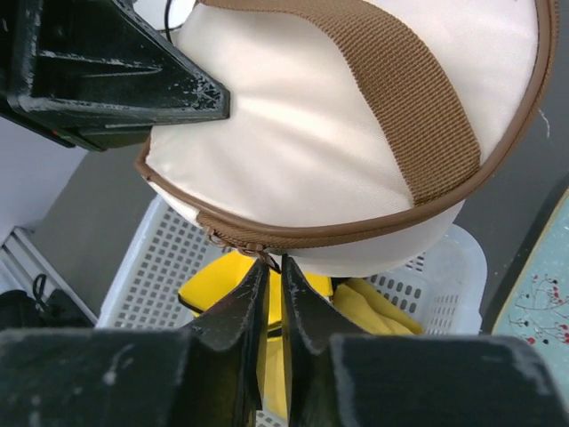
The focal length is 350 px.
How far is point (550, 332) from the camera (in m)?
0.307
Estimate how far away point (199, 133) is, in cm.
14.6
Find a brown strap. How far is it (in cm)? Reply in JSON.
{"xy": [405, 88], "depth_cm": 11.5}
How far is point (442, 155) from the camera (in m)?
0.113
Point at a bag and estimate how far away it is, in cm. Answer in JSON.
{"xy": [378, 110], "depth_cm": 11.7}
